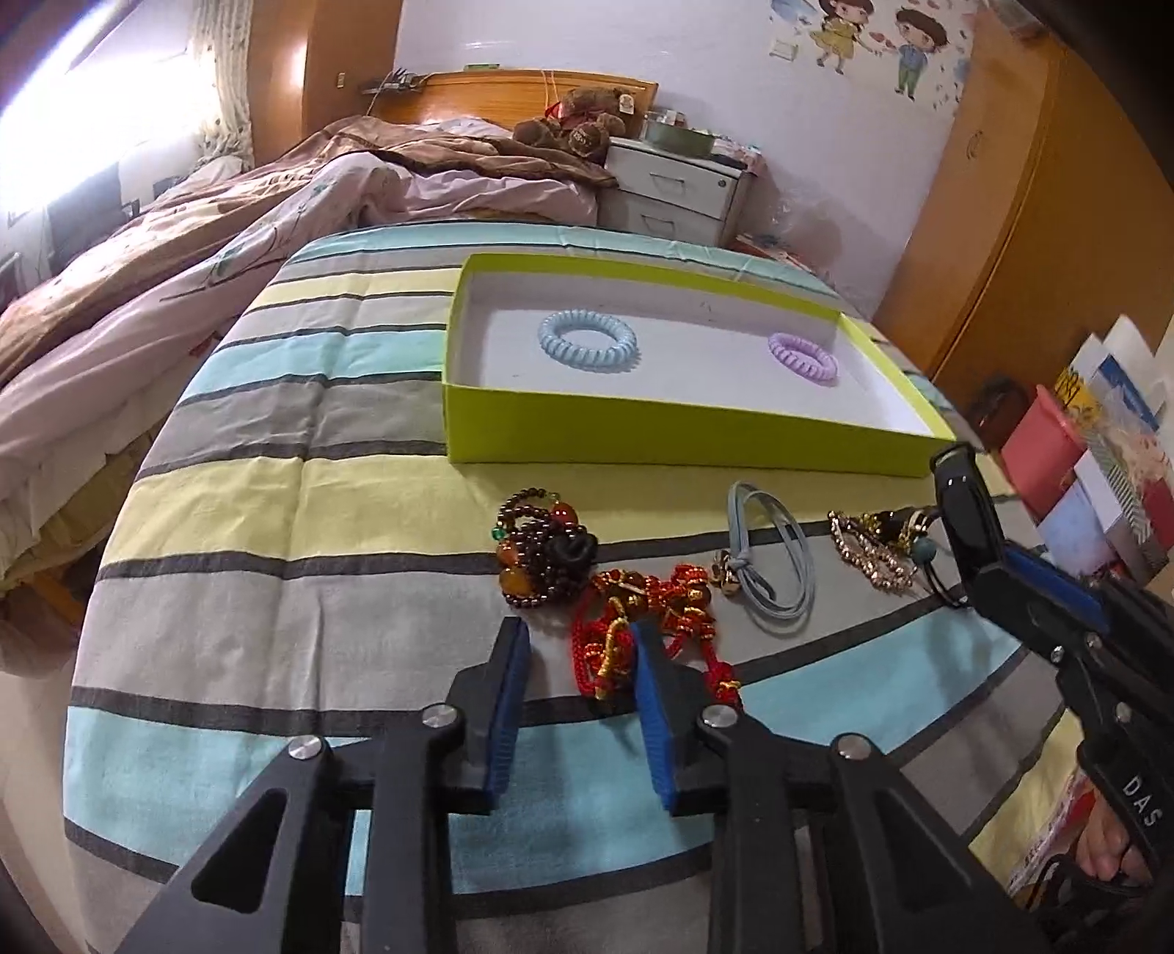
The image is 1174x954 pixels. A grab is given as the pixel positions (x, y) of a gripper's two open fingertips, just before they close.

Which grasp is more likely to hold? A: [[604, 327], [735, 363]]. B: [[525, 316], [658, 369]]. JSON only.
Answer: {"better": "B", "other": "finger_hits_object"}

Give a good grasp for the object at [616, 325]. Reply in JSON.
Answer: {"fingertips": [[519, 329], [652, 354]]}

